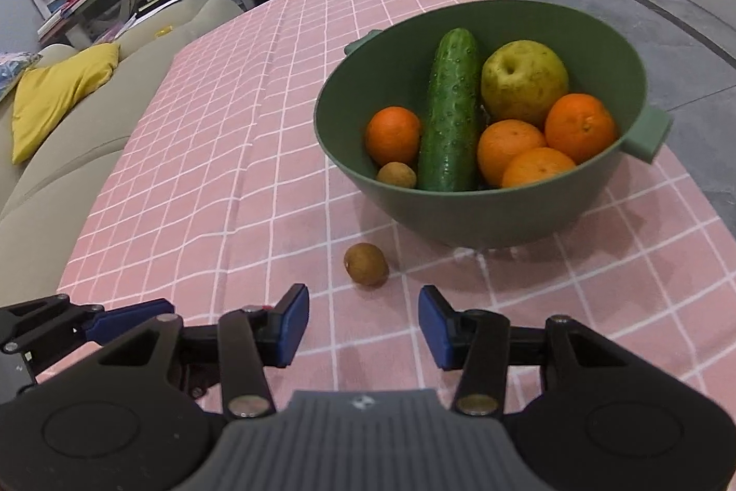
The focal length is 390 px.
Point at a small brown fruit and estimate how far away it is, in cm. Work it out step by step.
Pixel: (366, 263)
Edges: (355, 243), (377, 287)
Span in the image = √((377 - 355)² + (287 - 243)²) = 49 px
Actual span ≈ 2.9 cm
Depth = focal length · actual span / span in the image = 390 · 2.9 / 49 = 23.1 cm
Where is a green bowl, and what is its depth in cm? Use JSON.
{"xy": [500, 215], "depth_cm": 15.6}
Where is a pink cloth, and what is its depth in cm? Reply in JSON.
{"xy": [204, 174], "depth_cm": 38.0}
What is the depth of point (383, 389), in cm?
18.6
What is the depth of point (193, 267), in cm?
29.1
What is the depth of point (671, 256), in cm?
16.8
